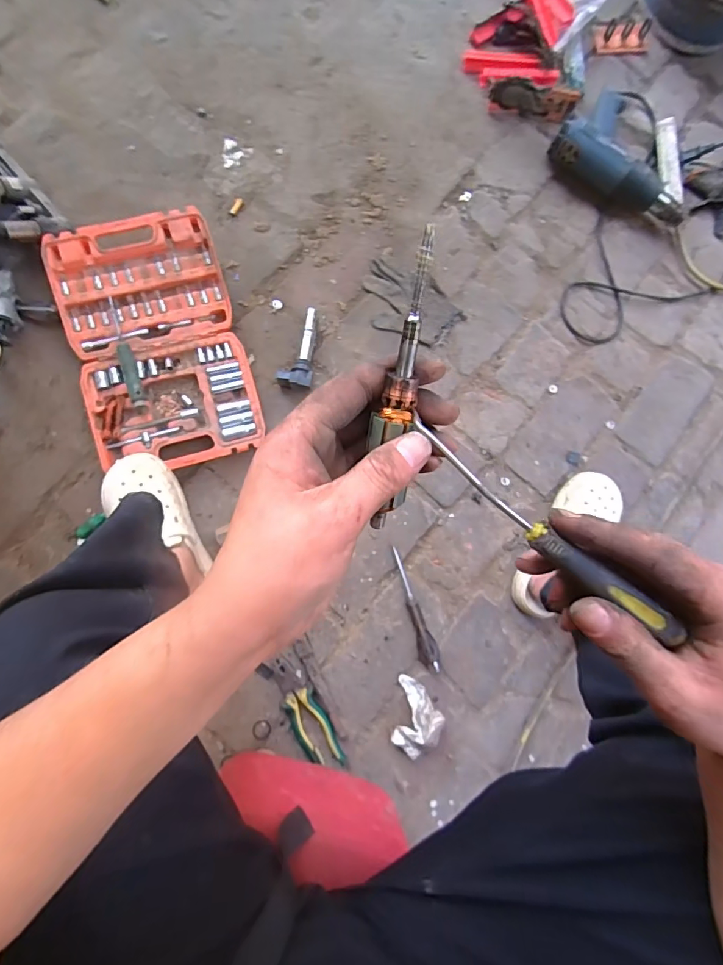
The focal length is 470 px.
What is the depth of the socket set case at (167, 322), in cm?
74.4
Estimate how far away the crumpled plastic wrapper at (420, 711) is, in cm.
73.4
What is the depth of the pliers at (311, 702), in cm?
72.3
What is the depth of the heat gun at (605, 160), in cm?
88.5
